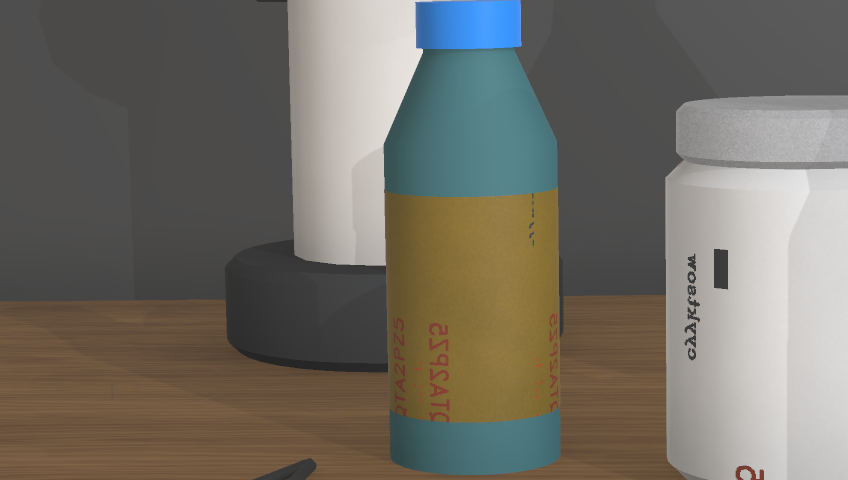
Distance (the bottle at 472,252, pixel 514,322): 2.3 centimeters
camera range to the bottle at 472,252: 57.9 centimeters
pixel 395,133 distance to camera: 59.1 centimeters
